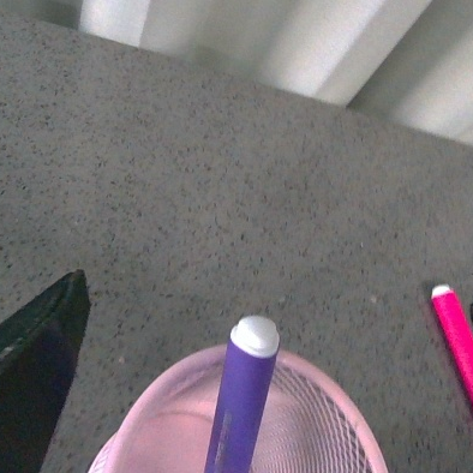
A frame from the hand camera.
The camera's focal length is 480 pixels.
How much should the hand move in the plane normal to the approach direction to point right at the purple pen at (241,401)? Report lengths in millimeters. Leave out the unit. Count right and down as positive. [-7, 52]
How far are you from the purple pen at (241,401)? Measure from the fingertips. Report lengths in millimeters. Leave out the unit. 54
